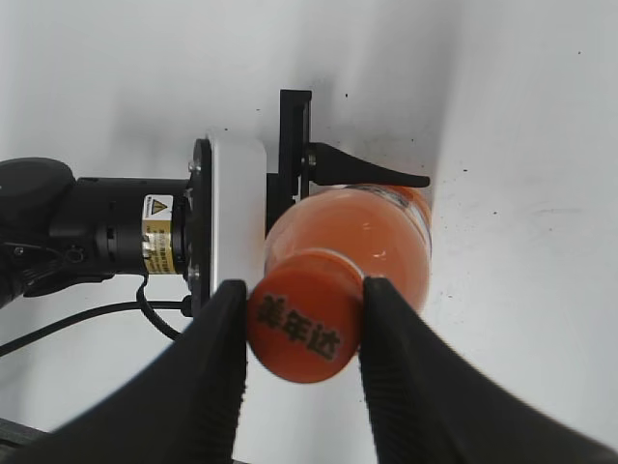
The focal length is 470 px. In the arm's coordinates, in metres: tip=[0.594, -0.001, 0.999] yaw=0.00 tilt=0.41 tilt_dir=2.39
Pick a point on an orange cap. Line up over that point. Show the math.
Orange cap: at (305, 306)
Where the gripper would land: (306, 314)
Error right in the picture: about 0.003 m
Error up in the picture: about 0.005 m
Picture right, in the arm's axes = (cos(yaw), sin(yaw)) = (cos(0.00), sin(0.00)) = (1.000, 0.000)
Picture up, in the arm's axes = (-sin(yaw), cos(yaw)) = (0.000, 1.000)
Move = error right * picture right + error up * picture up = 0.003 * (1.000, 0.000) + 0.005 * (0.000, 1.000) = (0.003, 0.005) m
Goal = tip + move = (0.594, -0.001) + (0.003, 0.005) = (0.597, 0.004) m
Length of the move = sqrt(0.003^2 + 0.005^2) = 0.006 m
Lined up before moving (within 0.02 m)? 0.006 < 0.02, so yes
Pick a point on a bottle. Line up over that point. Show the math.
Bottle: at (346, 234)
Where the gripper would land: (306, 314)
Error right in the picture: about 0.003 m
Error up in the picture: about 0.014 m
Picture right, in the arm's axes = (cos(yaw), sin(yaw)) = (cos(0.00), sin(0.00)) = (1.000, 0.000)
Picture up, in the arm's axes = (-sin(yaw), cos(yaw)) = (0.000, 1.000)
Move = error right * picture right + error up * picture up = 0.003 * (1.000, 0.000) + 0.014 * (0.000, 1.000) = (0.003, 0.014) m
Goal = tip + move = (0.594, -0.001) + (0.003, 0.014) = (0.597, 0.013) m
Length of the move = sqrt(0.003^2 + 0.014^2) = 0.014 m
Lined up before moving (within 0.02 m)? 0.014 < 0.02, so yes
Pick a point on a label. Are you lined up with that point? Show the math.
Label: at (157, 253)
Where the gripper would land: (306, 314)
Error right in the picture: about -0.113 m
Error up in the picture: about -0.015 m, ignoring height (the point only appears above the landing spot because of the viewpoint)
Picture right, in the arm's axes = (cos(yaw), sin(yaw)) = (cos(0.00), sin(0.00)) = (1.000, 0.000)
Picture up, in the arm's axes = (-sin(yaw), cos(yaw)) = (0.000, 1.000)
Move = error right * picture right + error up * picture up = -0.113 * (1.000, 0.000) + (-0.015) * (0.000, 1.000) = (-0.113, -0.015) m
Goal = tip + move = (0.594, -0.001) + (-0.113, -0.015) = (0.481, -0.016) m
Length of the move = sqrt((-0.113)^2 + (-0.015)^2) = 0.114 m
Lined up (within 0.02 m)? 0.114 >= 0.02, so no
